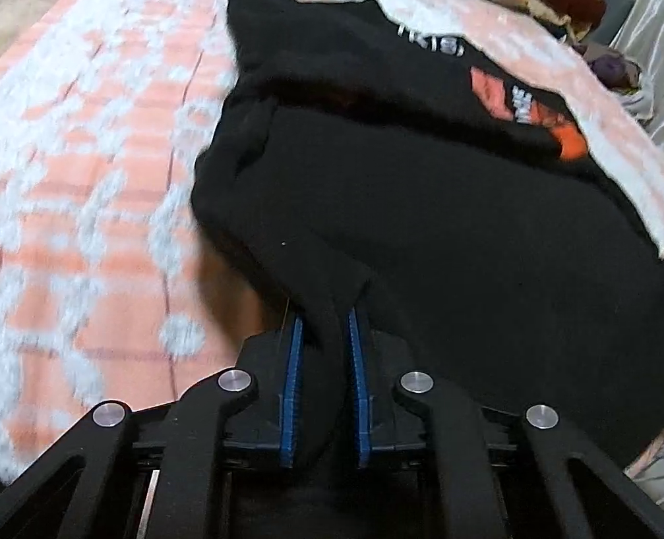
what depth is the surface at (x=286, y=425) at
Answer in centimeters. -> Approximately 7.3 centimeters.
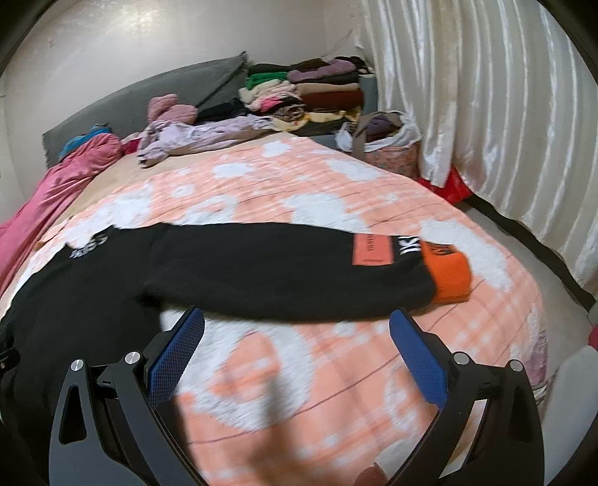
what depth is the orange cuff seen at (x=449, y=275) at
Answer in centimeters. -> Approximately 17.9 centimeters.
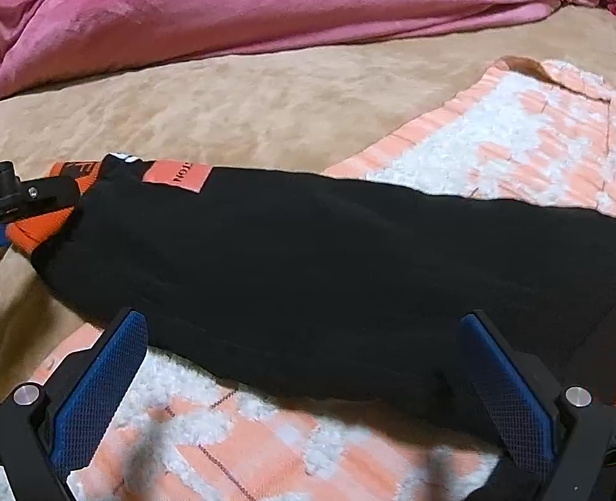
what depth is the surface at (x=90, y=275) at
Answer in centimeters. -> Approximately 17.7 centimeters.
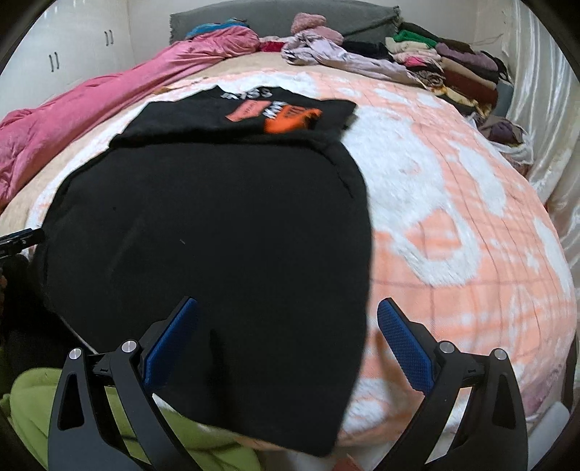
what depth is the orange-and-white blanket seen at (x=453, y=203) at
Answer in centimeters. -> Approximately 18.1 centimeters.
